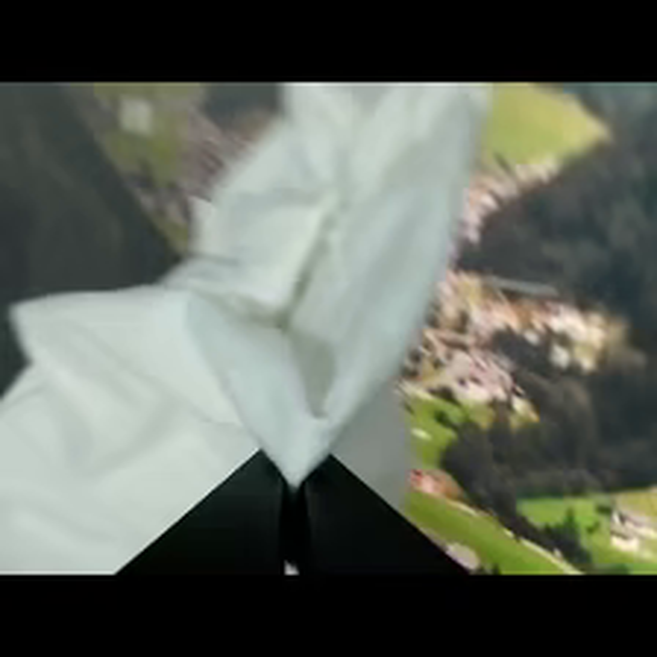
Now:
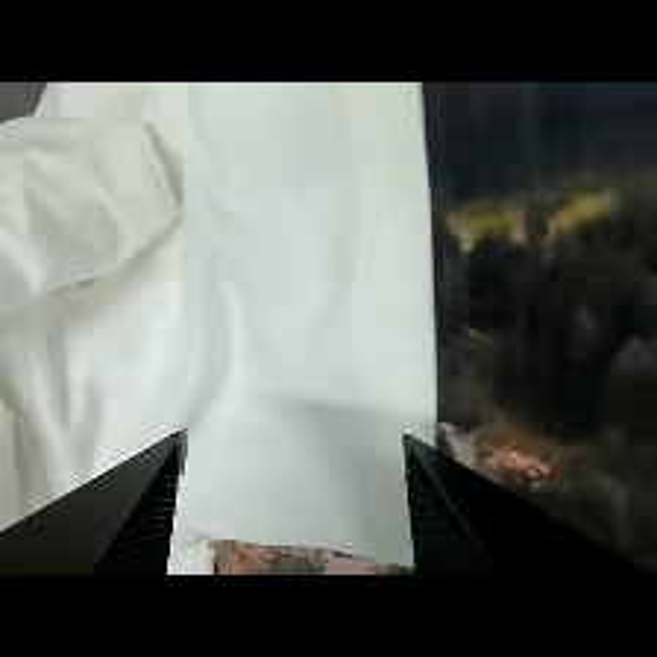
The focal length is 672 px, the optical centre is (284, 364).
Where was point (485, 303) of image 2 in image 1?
out of view
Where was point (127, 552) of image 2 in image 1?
on the gripper
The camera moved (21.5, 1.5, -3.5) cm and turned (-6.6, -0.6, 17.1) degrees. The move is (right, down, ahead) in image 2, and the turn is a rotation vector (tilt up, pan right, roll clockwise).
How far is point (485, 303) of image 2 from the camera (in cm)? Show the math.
Same point in image 1: out of view, so can't triangulate
Depth by eye: about 16.9 cm
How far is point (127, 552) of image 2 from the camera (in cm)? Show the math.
Same point in image 1: it moves with the camera, so can't triangulate
Depth by eye: about 12.7 cm
